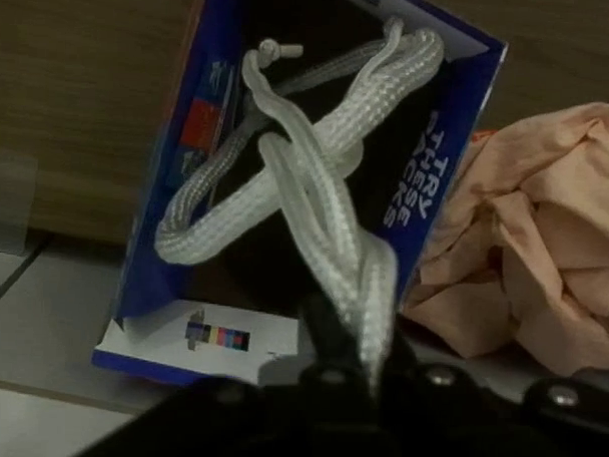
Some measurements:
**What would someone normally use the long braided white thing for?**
A cord like that is normally used for tying, fastening or pulling things.

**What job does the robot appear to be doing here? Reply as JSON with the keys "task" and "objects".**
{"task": "moving a cord into or out of an open box", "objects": ["white braided cord", "blue box"]}

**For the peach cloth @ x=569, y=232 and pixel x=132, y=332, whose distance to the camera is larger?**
the peach cloth @ x=569, y=232

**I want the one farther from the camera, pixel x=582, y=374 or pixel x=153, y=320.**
pixel x=582, y=374

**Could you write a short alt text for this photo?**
A black gripper is at a white braided cord above an open blue box, with a crumpled peach cloth lying to the right.

